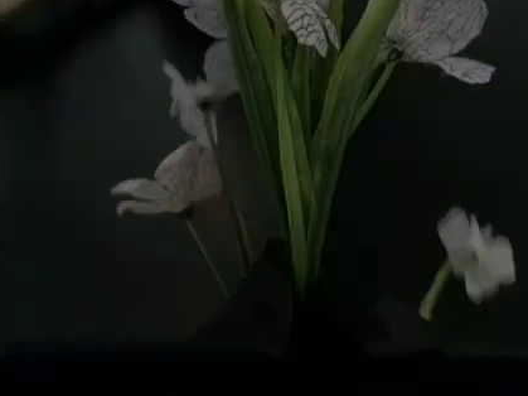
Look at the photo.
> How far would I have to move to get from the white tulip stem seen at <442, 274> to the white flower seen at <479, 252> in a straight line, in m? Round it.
Approximately 0.02 meters.
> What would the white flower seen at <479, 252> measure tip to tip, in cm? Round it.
Approximately 4 centimeters.
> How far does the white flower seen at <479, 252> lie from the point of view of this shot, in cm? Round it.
Approximately 18 centimeters.
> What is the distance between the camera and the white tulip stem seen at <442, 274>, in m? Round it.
Approximately 0.18 meters.
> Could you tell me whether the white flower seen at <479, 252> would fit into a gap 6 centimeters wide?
Yes.
